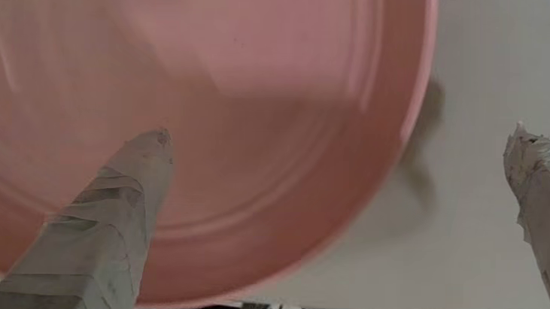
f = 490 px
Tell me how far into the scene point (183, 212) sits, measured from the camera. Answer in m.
0.184 m
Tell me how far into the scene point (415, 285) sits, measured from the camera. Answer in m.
0.175 m
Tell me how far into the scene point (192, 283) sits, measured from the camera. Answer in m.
0.175 m
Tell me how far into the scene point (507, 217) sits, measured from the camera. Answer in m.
0.156 m
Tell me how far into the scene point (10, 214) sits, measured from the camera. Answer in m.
0.188 m
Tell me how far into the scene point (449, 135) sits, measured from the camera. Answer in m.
0.148 m
